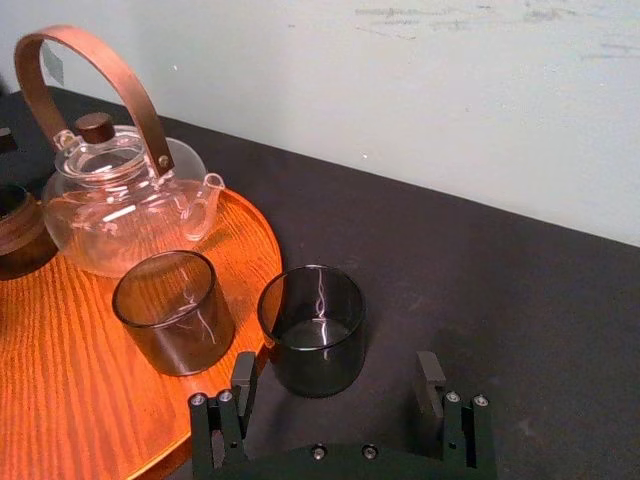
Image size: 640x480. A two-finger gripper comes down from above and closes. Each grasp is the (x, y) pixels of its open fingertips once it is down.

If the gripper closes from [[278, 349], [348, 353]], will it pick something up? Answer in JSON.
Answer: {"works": false, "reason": "too_narrow"}

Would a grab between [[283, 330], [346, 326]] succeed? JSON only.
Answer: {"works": false, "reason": "too_narrow"}

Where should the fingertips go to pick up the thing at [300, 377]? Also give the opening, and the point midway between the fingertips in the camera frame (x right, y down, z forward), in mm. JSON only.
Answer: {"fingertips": [[247, 343], [380, 322]], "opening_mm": 87, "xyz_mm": [-5, 57, 257]}

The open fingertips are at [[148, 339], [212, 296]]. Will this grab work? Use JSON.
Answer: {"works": false, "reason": "too_narrow"}

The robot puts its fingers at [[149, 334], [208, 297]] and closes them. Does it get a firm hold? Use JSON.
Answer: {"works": false, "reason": "too_narrow"}

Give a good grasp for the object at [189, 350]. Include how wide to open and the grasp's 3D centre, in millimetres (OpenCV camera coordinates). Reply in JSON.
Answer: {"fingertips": [[113, 346], [237, 285]], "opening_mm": 88, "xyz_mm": [-98, 47, 269]}

